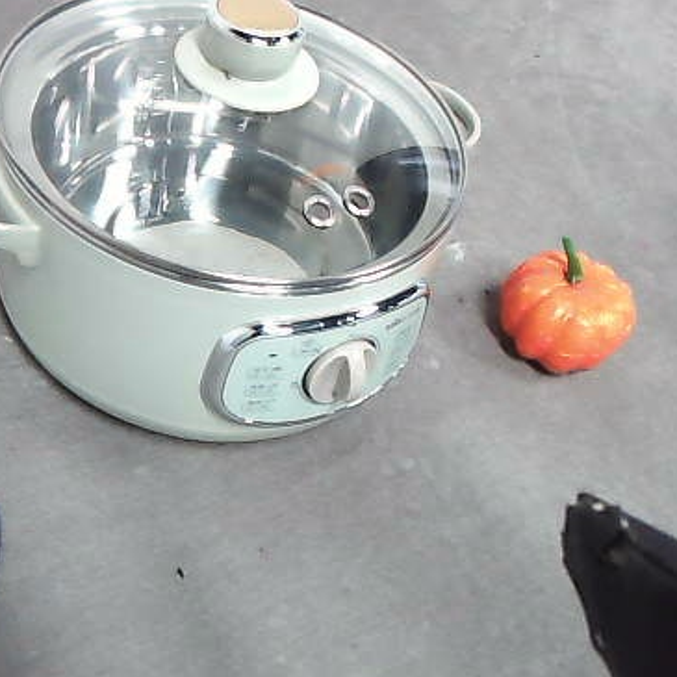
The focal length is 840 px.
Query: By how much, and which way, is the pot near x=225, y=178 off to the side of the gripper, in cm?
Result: left by 3.8
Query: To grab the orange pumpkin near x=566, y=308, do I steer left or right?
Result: right
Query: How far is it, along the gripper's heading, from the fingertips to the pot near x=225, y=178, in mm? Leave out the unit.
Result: 423
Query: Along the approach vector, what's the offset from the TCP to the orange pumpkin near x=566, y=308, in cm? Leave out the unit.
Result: 38.2
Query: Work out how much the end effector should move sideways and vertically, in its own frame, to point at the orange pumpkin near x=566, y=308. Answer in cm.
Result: right by 17.3 and down by 8.3
